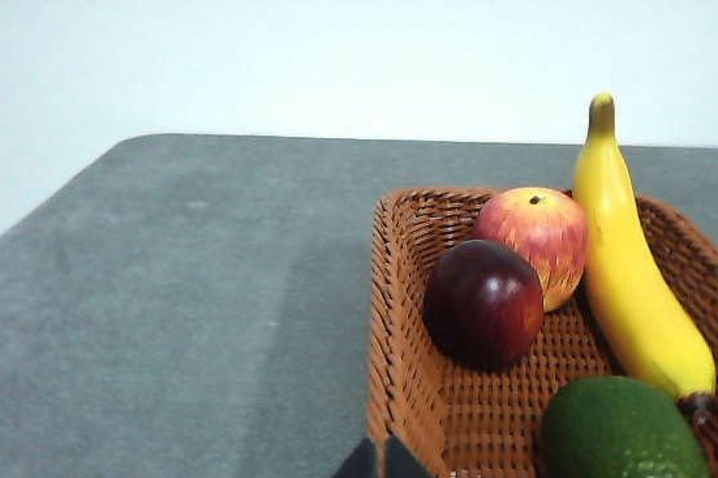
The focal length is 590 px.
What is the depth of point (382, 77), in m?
0.662
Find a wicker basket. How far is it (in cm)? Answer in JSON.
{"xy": [399, 351], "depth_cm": 25.1}
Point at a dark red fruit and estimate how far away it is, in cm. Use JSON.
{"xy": [481, 301], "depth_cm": 29.4}
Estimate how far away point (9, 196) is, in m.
0.715
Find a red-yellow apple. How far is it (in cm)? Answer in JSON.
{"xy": [536, 235], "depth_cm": 33.1}
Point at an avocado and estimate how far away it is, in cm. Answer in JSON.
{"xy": [627, 464], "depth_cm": 21.0}
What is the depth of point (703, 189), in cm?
59.1
